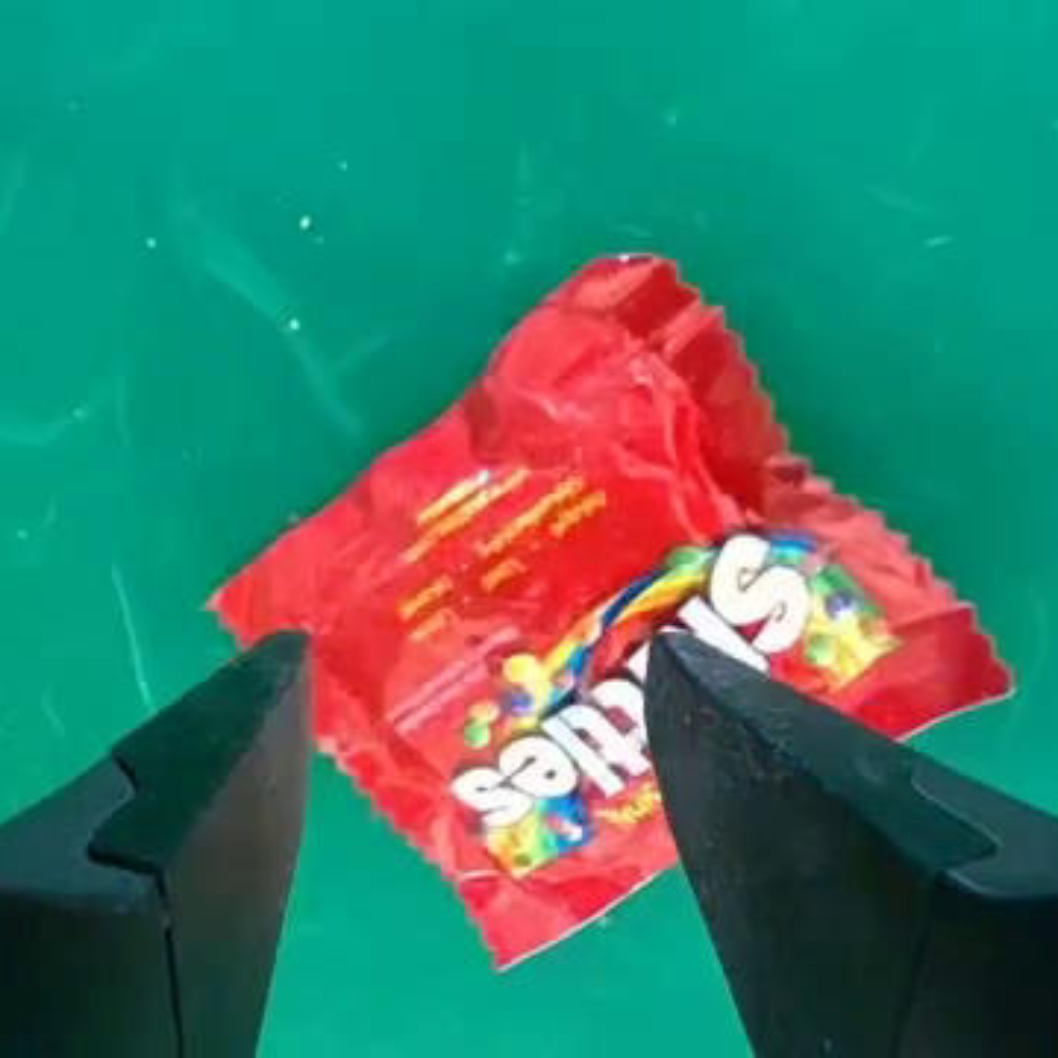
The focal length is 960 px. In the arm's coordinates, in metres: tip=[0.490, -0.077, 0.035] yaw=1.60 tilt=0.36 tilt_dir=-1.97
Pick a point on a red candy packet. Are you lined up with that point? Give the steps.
Red candy packet: pixel (603, 512)
Spot straight below the gripper: (544, 627)
Offset right in the image ≈ 0.007 m
Offset up in the image ≈ 0.016 m
Image right, in the arm's axes = (cos(yaw), sin(yaw)) = (cos(1.60), sin(1.60)) = (-0.029, 1.000)
Image up, in the arm's axes = (-sin(yaw), cos(yaw)) = (-1.000, -0.029)
Move = offset right × image right + offset up × image up = 0.007 × (-0.029, 1.000) + 0.016 × (-1.000, -0.029) = (-0.016, 0.007) m
New position = tip + move = (0.490, -0.077) + (-0.016, 0.007) = (0.474, -0.070) m
Length of the move = √((-0.016)² + 0.007²) = 0.017 m
Lined up (within 0.02 m)? 0.017 < 0.02, so yes
